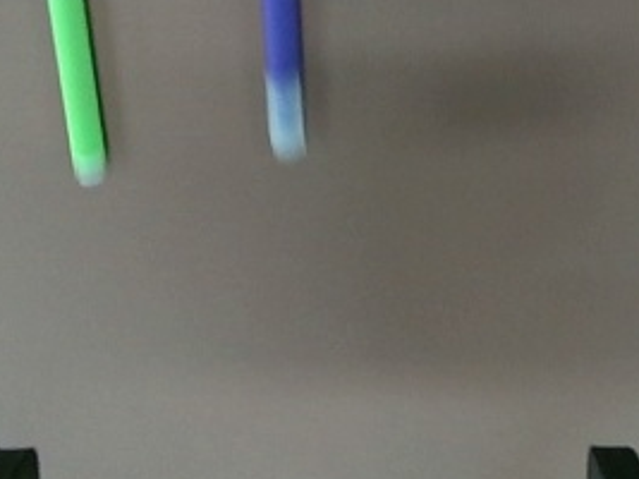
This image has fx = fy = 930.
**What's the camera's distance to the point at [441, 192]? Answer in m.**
About 0.414 meters from the camera.

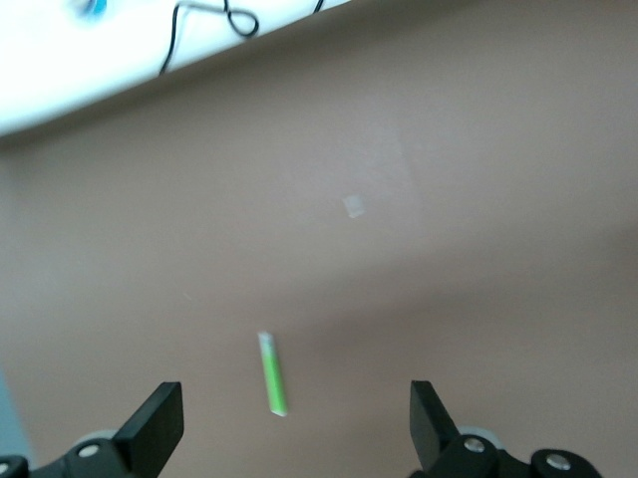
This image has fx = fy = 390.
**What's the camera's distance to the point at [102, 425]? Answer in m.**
About 0.663 meters from the camera.

